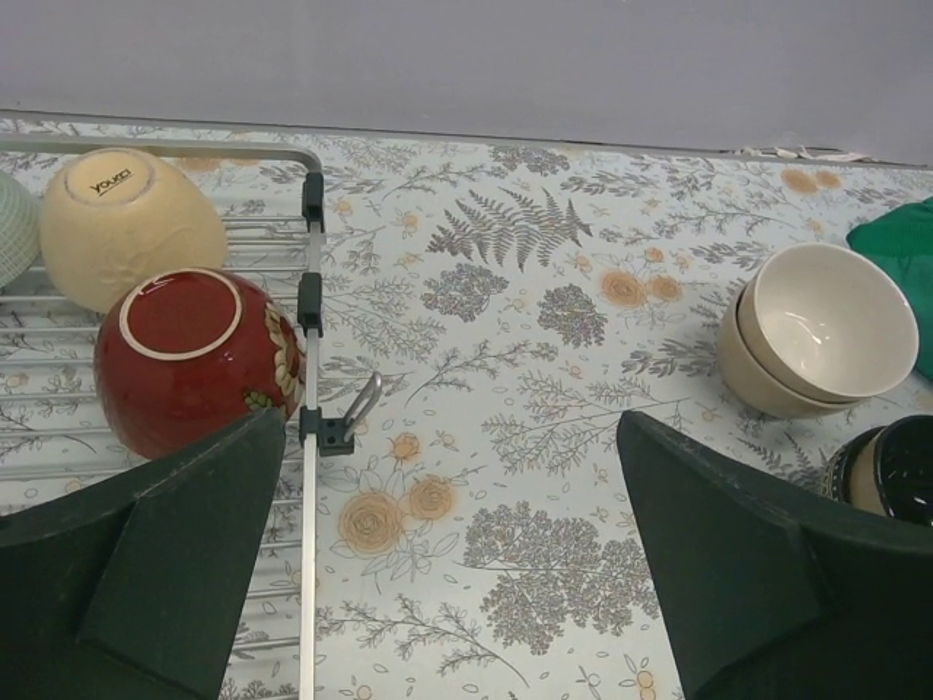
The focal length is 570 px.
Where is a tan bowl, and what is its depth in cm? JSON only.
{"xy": [126, 219], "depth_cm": 32.2}
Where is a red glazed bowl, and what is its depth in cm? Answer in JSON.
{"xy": [182, 358], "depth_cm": 27.6}
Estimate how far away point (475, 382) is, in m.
0.42
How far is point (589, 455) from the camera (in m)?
0.40
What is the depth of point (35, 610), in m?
0.06
